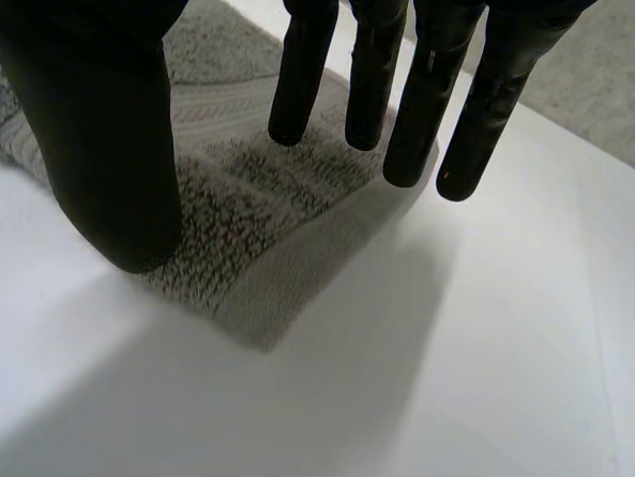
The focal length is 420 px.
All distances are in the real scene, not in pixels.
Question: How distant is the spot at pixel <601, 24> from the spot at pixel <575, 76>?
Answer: 60 millimeters

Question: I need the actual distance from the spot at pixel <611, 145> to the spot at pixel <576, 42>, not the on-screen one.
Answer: 138 millimeters

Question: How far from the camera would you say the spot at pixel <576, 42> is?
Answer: 515 millimeters

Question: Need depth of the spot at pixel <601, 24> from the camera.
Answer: 498 millimeters

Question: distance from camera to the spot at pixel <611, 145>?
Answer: 546 millimeters

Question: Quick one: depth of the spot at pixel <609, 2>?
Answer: 486 millimeters

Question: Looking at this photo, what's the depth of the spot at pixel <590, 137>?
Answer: 553 millimeters

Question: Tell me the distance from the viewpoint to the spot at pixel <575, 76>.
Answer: 531 millimeters

